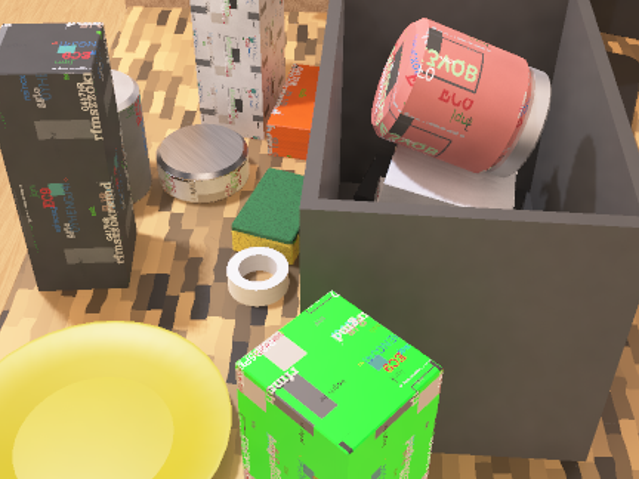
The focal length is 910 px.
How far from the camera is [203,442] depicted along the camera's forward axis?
63.4cm

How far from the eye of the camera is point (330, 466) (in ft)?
1.415

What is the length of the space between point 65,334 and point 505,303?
0.343m

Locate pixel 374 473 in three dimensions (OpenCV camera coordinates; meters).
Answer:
(0.027, 0.114, 0.449)

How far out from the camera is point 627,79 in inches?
38.78

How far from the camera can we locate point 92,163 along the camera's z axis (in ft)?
2.197

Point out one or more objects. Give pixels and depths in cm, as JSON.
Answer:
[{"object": "box", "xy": [64, 153], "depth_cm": 66.2}, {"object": "can", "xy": [203, 163], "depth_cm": 82.7}]

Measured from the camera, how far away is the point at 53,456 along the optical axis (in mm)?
638

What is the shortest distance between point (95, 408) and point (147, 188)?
24.1cm

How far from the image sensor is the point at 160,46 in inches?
41.04

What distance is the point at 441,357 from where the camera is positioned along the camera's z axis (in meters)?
0.575

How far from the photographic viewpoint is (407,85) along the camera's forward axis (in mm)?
562

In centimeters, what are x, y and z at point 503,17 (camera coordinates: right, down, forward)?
(15.1, -18.2, 72.7)
